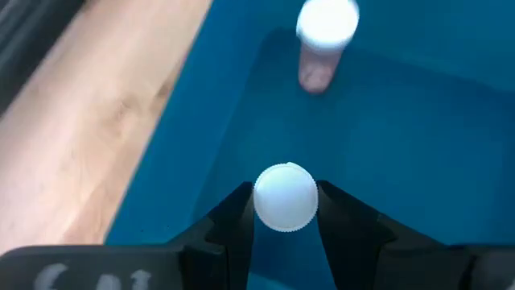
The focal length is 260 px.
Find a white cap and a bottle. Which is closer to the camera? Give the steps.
White cap: at (285, 186), depth ≈ 9.9 cm
Bottle: at (327, 19), depth ≈ 12.2 cm
Comparison: 9.9 < 12.2
Closer: white cap
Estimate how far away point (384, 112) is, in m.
0.178
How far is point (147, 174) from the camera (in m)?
0.117
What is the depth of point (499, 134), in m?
0.169
